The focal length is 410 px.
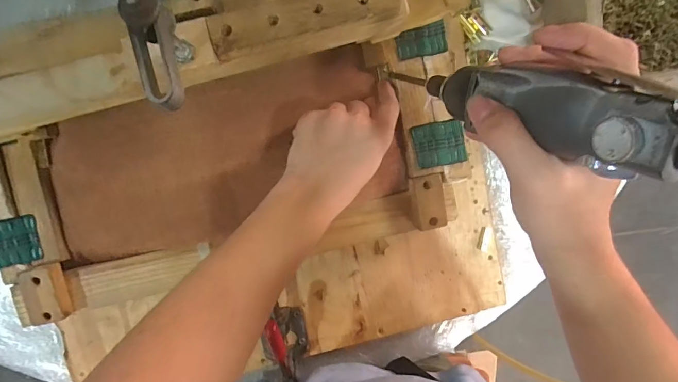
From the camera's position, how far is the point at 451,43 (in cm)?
46.6

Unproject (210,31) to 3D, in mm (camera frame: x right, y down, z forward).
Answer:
(-103, -128, 326)

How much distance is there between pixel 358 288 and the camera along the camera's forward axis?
1.639 ft

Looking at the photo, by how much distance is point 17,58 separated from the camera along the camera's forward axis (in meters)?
0.39

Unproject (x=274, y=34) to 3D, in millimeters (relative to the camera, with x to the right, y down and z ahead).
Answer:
(-53, -127, 330)

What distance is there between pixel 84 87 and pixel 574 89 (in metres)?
0.37

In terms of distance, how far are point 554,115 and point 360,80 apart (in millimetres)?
227

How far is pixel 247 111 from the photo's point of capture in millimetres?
402

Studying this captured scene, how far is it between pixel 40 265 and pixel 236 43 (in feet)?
1.01

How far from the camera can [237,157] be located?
0.41 metres

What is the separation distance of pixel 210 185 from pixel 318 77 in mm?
153

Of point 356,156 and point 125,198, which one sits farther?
point 125,198

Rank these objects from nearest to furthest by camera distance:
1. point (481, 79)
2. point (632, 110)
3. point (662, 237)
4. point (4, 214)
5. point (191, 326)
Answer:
point (632, 110)
point (191, 326)
point (481, 79)
point (4, 214)
point (662, 237)

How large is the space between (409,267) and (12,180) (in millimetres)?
440

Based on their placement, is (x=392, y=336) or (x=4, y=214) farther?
(x=392, y=336)

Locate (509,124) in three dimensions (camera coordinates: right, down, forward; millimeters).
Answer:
(101, -39, 239)

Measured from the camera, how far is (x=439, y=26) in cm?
41.8

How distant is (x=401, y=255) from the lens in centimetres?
49.9

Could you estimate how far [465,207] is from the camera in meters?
0.50

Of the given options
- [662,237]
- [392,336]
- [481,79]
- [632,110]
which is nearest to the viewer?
[632,110]

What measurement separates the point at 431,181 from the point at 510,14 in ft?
0.75

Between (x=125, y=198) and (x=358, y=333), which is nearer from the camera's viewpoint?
(x=125, y=198)

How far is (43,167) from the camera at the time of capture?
411mm
